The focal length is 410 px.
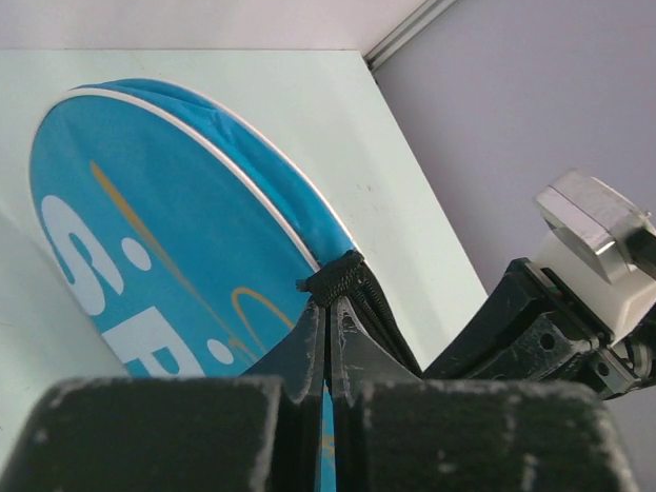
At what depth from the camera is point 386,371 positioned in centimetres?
8.2

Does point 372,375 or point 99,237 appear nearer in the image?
point 372,375

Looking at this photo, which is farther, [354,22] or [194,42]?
[354,22]

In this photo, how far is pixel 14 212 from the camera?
1.017ft

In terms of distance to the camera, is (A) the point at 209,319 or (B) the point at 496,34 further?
(B) the point at 496,34

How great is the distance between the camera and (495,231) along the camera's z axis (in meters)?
0.79

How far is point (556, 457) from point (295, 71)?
2.106 ft

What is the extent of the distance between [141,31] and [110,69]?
52 millimetres

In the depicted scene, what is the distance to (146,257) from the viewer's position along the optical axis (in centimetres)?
22.0

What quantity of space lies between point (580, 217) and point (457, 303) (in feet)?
1.73

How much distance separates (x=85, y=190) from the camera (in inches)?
8.85

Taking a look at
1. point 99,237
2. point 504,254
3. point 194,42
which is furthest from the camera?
point 504,254

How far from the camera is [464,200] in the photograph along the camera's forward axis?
809 mm

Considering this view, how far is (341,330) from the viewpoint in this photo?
0.11 metres

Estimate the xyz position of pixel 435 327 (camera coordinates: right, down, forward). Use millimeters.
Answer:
(161, 123, 618)

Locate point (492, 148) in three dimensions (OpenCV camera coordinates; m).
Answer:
(0.298, -0.177, 0.745)

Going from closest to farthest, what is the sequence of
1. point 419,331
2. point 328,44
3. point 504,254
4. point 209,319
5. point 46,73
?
point 209,319
point 46,73
point 419,331
point 328,44
point 504,254

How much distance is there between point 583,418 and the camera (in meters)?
0.03

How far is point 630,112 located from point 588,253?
1.918 ft

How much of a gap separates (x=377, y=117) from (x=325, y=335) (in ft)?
2.19

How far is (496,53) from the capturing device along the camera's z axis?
689mm

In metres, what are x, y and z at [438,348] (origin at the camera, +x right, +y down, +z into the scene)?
(0.163, 0.152, 0.606)

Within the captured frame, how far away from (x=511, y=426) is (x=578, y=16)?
30.22 inches
